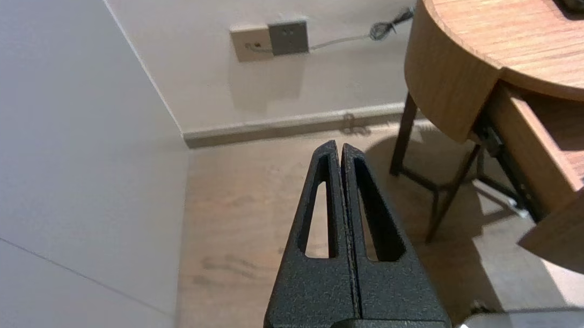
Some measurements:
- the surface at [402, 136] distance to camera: 89.3 centimeters
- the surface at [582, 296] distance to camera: 79.6 centimeters
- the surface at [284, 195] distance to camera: 106.0 centimeters
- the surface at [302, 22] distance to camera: 82.0 centimeters
